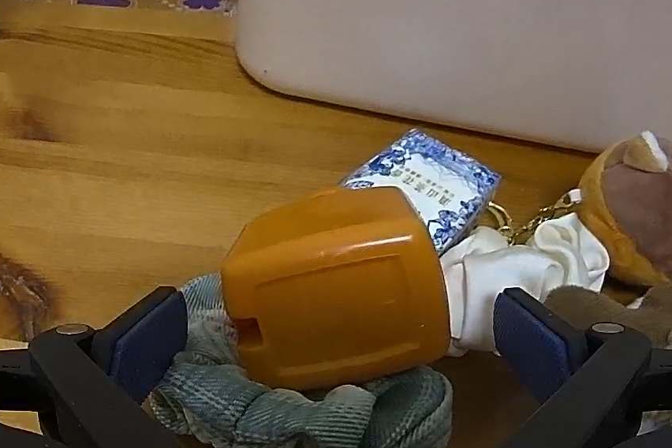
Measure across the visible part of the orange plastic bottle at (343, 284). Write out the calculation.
True span ≈ 4.8 cm
Opposite edges: (230, 316), (438, 259)
Span in the image = √((438 - 230)² + (316 - 259)²) = 216 px
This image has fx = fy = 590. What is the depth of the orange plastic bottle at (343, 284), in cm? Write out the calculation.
Distance = focal length · true span / span in the image = 590 · 4.8 / 216 = 13.1 cm
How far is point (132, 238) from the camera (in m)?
0.208
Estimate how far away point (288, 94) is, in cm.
29.1
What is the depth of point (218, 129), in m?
0.265
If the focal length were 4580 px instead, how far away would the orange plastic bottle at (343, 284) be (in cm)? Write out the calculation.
Distance = focal length · true span / span in the image = 4580 · 4.8 / 216 = 101.8 cm
